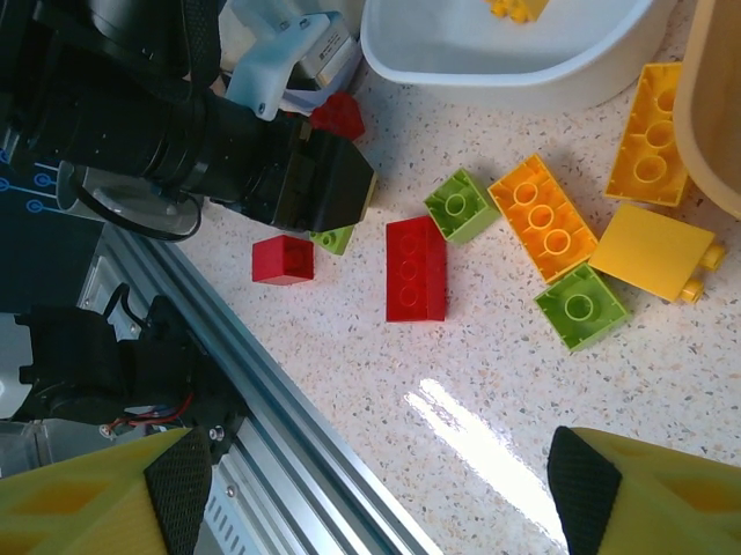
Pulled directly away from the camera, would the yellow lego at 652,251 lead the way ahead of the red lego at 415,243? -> No.
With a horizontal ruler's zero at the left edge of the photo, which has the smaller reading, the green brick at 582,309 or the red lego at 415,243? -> The red lego.
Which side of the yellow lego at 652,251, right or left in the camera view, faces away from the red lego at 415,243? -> Right.
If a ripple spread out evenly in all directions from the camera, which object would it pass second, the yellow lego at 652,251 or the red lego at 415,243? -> The red lego.
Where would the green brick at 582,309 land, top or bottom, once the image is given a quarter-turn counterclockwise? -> Top.
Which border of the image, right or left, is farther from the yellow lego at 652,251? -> Left.
